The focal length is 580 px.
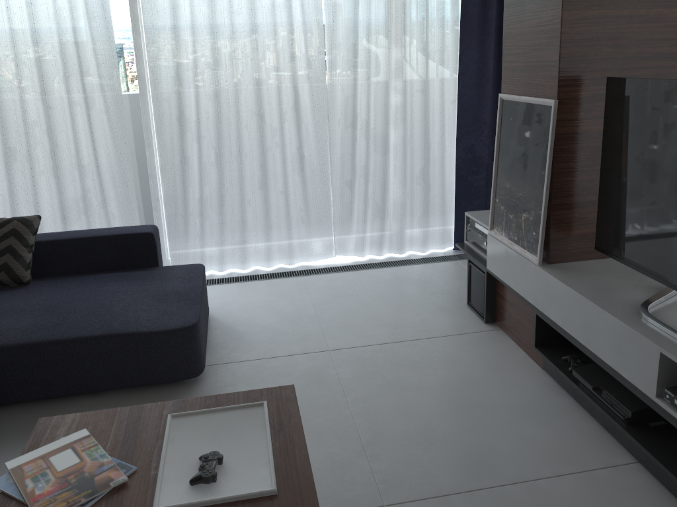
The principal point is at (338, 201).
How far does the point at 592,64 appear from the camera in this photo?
2.33 metres

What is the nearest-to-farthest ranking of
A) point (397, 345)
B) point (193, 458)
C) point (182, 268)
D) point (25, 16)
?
point (193, 458) → point (397, 345) → point (182, 268) → point (25, 16)

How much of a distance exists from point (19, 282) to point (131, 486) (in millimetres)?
1848

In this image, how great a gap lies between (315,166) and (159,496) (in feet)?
8.85

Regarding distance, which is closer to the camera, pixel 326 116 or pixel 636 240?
pixel 636 240

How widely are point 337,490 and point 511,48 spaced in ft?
6.53

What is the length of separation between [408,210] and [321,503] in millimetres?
2504

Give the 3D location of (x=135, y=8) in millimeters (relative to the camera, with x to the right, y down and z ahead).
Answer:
(-1261, -1200, 3635)

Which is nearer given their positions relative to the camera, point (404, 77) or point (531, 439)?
point (531, 439)

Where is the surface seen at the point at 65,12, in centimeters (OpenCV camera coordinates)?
(-165, -115, 353)

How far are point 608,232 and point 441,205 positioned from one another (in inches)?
74.4

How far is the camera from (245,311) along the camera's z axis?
3362 mm

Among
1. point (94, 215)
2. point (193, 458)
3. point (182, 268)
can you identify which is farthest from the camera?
point (94, 215)

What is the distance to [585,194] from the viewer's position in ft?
8.09

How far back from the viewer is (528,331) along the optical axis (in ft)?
8.98

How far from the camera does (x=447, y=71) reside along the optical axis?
400 cm

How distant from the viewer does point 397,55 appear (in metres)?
3.90

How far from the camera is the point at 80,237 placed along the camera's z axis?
3.19m

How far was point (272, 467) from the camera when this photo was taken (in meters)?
1.55

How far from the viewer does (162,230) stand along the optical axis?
3978 millimetres

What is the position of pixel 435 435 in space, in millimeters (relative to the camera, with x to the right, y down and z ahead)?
(366, 885, 2207)

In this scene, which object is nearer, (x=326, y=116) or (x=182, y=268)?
(x=182, y=268)

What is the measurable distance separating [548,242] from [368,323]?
1.10 meters
